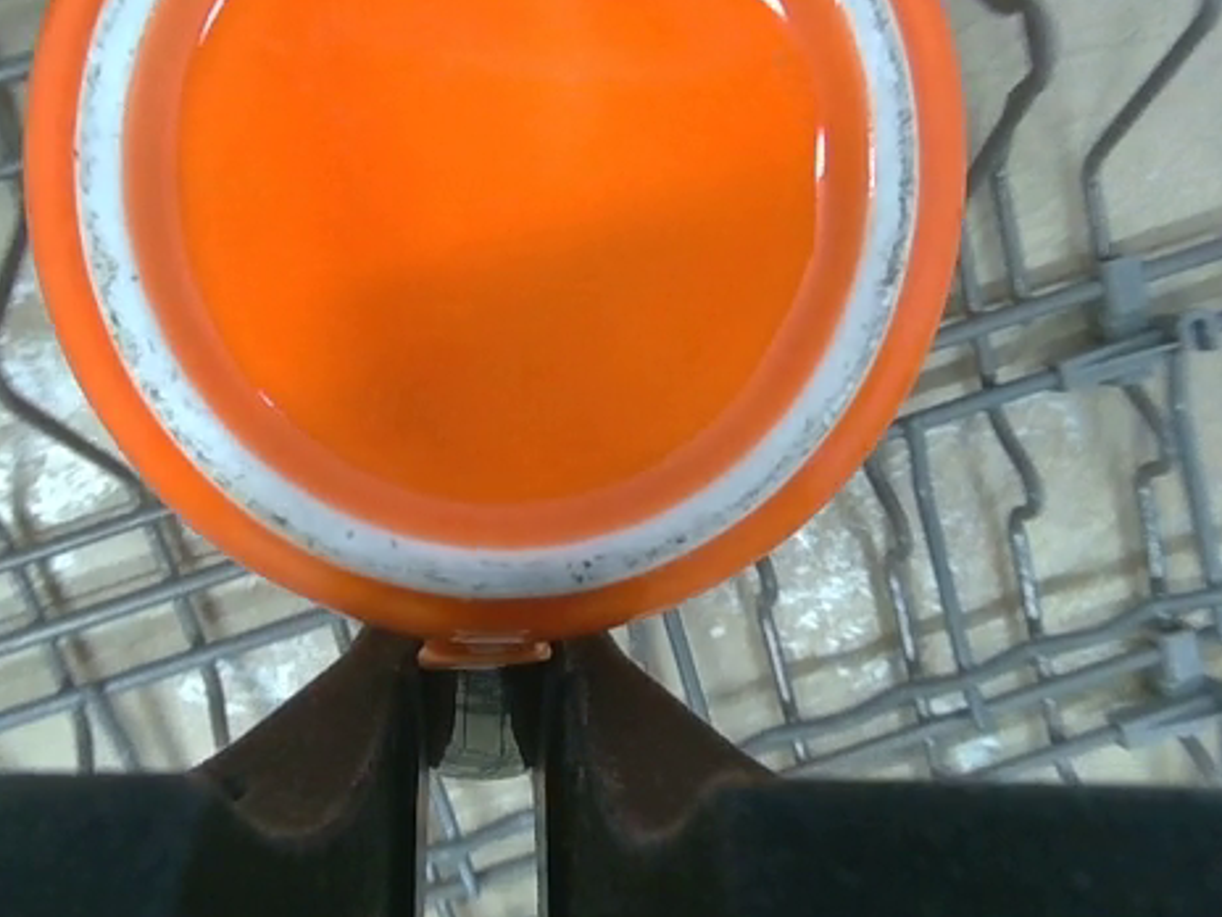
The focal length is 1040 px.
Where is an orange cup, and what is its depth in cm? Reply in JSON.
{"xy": [496, 188], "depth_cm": 11.0}
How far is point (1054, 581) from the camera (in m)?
0.231
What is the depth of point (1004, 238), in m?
0.213
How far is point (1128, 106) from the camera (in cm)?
21.0
